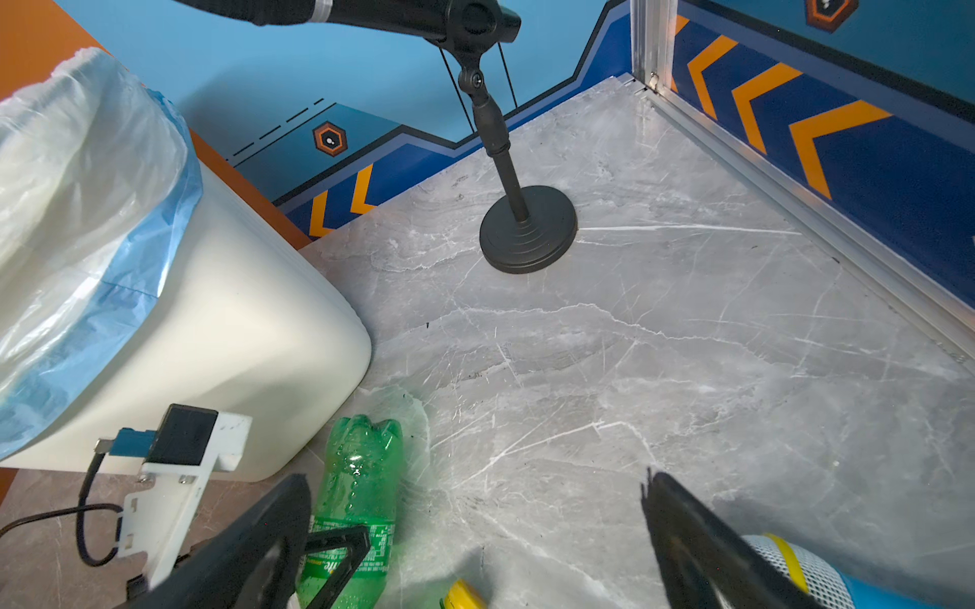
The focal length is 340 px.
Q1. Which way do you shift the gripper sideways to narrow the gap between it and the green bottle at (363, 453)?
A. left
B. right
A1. A

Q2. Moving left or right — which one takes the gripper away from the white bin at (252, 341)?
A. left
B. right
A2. B

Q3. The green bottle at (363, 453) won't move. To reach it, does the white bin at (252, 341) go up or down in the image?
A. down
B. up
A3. A

